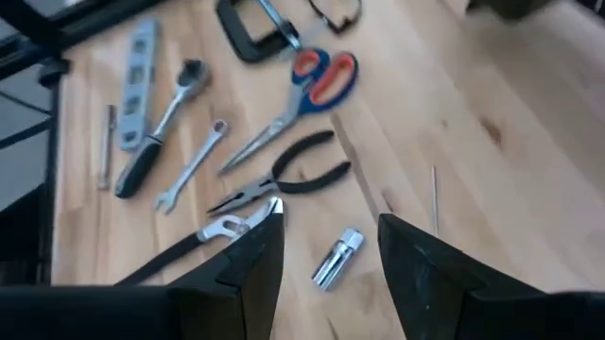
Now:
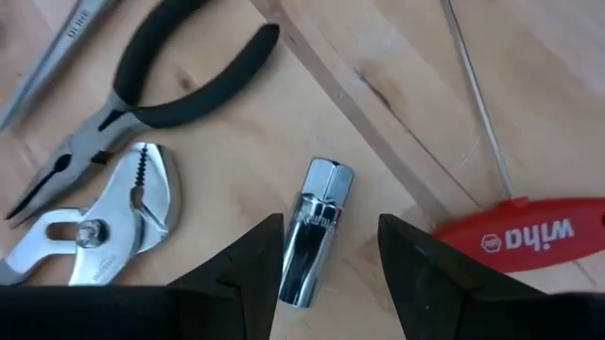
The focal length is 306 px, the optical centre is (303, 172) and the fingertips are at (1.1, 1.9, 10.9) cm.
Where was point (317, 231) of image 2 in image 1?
[341, 257]
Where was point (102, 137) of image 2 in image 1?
[260, 189]
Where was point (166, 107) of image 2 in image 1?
[290, 184]
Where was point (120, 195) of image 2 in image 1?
[260, 218]
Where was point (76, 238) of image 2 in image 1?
[236, 230]
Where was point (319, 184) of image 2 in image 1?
[347, 238]
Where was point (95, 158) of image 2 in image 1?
[254, 197]
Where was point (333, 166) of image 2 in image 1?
[356, 232]
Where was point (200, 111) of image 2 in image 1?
[304, 190]
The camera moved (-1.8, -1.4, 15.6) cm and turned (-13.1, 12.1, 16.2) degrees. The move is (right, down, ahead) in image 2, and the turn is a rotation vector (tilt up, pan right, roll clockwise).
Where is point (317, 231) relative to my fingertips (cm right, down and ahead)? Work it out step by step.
Same point in image 1: (341, 257)
Lens distortion: small
Corrected for the turn = (341, 257) rotated by (13.1, -12.1, -16.2) degrees = (288, 181)
Parallax in y = 181 - 231 = -50 px
Pixels from centre = 181 - 172 = 9 px
Depth = (focal length × move down - pixels from centre × move ahead) / parallax = (306 × (-1.4) - 9 × 15.6) / (-50) = (-428.4 - 140.4) / (-50) = -568.8 / (-50) = 11.4 cm
Right of the camera = (x - centre x) × depth / focal length = (317 - 303) × 11.4 / 306 = 0.5 cm
Down from the camera = (y - centre y) × depth / focal length = (231 - 172) × 11.4 / 306 = 2.2 cm
From the fingertips = (right, down, depth) - fingertips = (0.5, 2.2, 11.4) - (1.1, 1.9, 10.9) = (-0.6, 0.3, 0.5) cm
If I closed now, would that point be between the fingertips? yes
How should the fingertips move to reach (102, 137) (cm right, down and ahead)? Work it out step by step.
Same point in image 1: (260, 189)
Lens distortion: small
Corrected for the turn = (260, 189) rotated by (13.1, -12.1, -16.2) degrees = (188, 140)
Parallax in x = 188 - 102 = 86 px
Pixels from centre = 188 - 303 = -115 px
Depth = (focal length × move right - pixels from centre × move ahead) / parallax = (306 × (-1.8) - (-115) × 15.6) / 86 = (-550.8 - (-1794)) / 86 = 1243.2 / 86 = 14.5 cm
Right of the camera ≈ -9.7 cm
Down from the camera ≈ -1.7 cm
From the fingertips = (right, down, depth) - fingertips = (-9.7, -1.7, 14.5) - (1.1, 1.9, 10.9) = (-10.8, -3.6, 3.6) cm
If I closed now, would that point be between the fingertips? no
